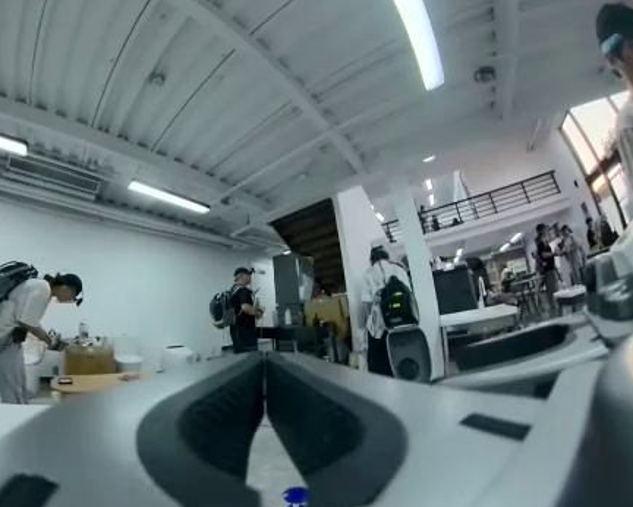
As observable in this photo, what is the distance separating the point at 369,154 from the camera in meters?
2.760

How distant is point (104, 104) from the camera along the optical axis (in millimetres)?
1143

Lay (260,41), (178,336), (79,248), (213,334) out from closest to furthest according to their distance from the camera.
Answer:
1. (260,41)
2. (79,248)
3. (178,336)
4. (213,334)

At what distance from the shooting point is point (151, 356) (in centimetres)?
260.6

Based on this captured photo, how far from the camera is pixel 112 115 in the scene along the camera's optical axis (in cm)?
127.4

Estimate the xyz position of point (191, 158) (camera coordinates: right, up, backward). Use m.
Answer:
(-1.457, 1.145, -2.206)

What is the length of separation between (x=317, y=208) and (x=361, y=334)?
2195 mm

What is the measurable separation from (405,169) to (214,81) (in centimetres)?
234.9

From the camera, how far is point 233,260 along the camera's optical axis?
4.578 metres

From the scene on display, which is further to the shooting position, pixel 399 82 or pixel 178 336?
pixel 178 336

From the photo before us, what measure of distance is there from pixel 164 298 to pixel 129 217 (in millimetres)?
1437

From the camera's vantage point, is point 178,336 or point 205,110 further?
point 178,336

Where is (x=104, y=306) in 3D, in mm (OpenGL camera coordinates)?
(-2902, -812, -2166)

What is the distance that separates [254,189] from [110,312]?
112.32 inches

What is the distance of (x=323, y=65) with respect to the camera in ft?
4.850

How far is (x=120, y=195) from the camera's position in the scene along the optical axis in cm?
245.0

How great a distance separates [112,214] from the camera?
222.0 cm

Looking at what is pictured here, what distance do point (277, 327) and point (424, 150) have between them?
274.0 cm

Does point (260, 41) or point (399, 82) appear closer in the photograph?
point (260, 41)

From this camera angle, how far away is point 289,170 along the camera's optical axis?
285.5cm

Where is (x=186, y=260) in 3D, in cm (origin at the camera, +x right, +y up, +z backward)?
(-234.2, -13.9, -355.3)

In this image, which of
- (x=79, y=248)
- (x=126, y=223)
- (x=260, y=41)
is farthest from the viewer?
(x=126, y=223)

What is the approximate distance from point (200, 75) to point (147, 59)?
44.2cm
